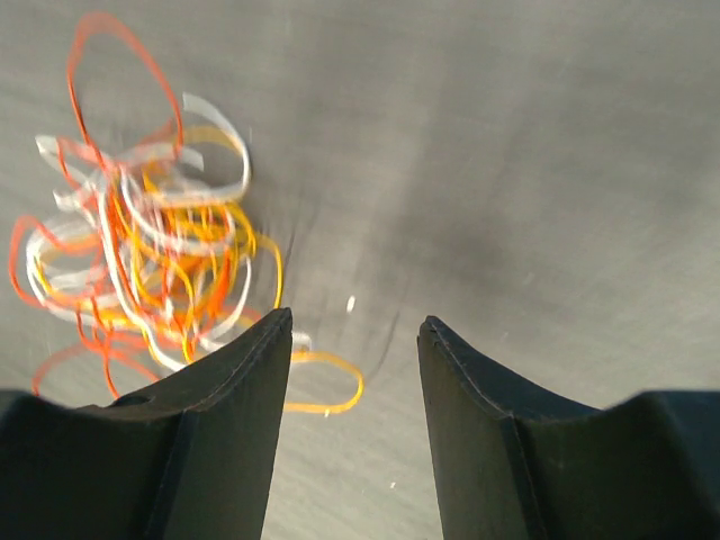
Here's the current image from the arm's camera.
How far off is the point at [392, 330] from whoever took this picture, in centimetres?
About 20.7 centimetres.

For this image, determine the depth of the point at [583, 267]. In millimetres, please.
173 millimetres, roughly.

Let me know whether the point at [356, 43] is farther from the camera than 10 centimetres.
yes

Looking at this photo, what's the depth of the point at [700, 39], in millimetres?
146 millimetres or so.

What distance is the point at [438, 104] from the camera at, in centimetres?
18.1 centimetres, roughly.

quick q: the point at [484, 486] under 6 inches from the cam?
yes

